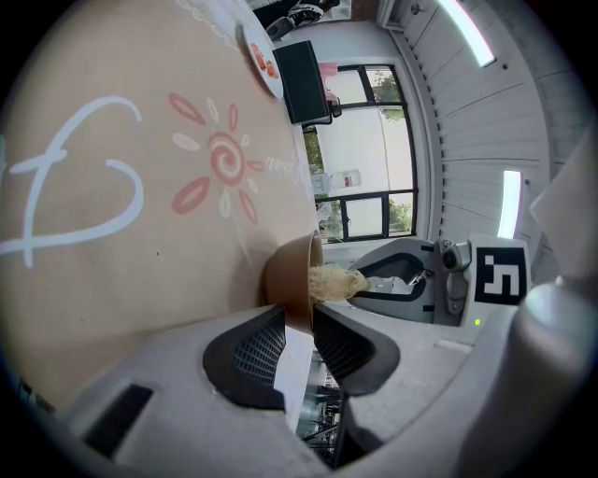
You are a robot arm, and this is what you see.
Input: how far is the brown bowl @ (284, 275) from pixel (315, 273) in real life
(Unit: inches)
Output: Approximately 2.1 in.
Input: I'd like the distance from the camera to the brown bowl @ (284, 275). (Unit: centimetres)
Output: Roughly 11.9 cm.
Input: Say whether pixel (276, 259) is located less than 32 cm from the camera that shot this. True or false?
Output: True
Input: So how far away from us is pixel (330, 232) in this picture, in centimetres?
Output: Depth: 303.0 cm.
